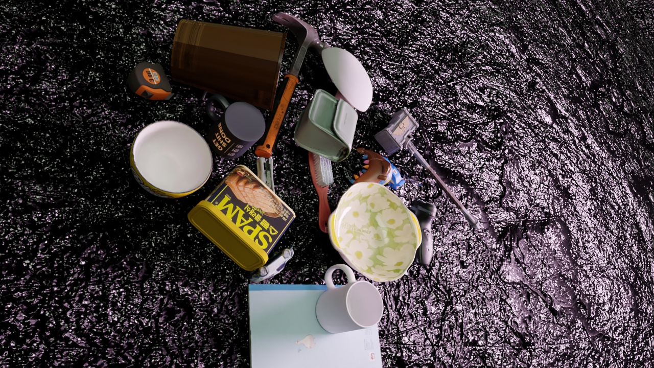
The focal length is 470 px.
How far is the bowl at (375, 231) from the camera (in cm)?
88.4
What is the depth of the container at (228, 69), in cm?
78.1
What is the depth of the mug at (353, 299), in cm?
77.9
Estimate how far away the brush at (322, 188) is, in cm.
88.2
